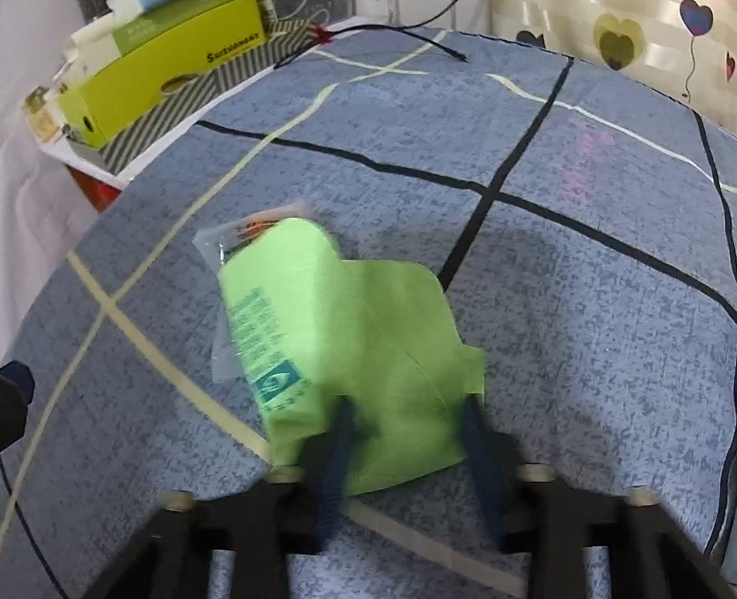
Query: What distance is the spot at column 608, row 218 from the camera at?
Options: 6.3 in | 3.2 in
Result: 6.3 in
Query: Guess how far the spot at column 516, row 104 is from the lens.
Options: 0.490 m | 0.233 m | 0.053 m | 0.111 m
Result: 0.233 m
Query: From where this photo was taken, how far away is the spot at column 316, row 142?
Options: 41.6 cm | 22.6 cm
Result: 22.6 cm
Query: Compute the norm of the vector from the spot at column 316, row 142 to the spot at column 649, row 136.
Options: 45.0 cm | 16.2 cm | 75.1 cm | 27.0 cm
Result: 27.0 cm
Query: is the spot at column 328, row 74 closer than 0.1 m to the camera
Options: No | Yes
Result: No
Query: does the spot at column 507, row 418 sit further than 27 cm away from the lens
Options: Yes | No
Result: No
